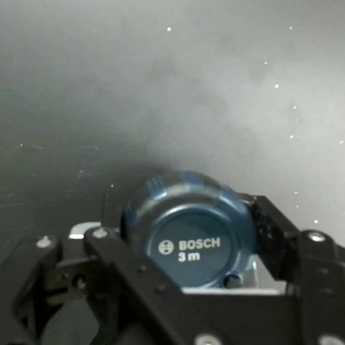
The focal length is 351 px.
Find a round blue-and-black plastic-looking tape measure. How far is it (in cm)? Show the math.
Pixel: (189, 232)
Endpoints: (143, 185), (244, 271)
Size in pixels = sqrt((244 - 143)^2 + (271 - 185)^2) = 133 px
Real size: about 5.7 cm
Distance from the camera = focal length * real size / size in pixels = 351 * 5.7 / 133 = 15.0 cm
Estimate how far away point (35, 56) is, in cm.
18.3
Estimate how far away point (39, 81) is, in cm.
18.5
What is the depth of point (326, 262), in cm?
10.1
